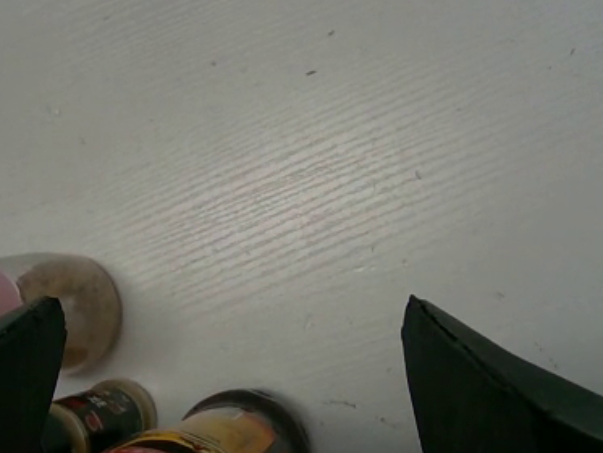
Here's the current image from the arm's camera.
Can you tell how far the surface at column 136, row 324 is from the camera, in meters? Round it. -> 0.32 meters
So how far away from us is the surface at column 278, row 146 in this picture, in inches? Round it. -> 12 inches
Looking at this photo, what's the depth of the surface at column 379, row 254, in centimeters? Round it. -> 30 centimeters
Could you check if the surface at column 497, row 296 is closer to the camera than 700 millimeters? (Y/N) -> Y
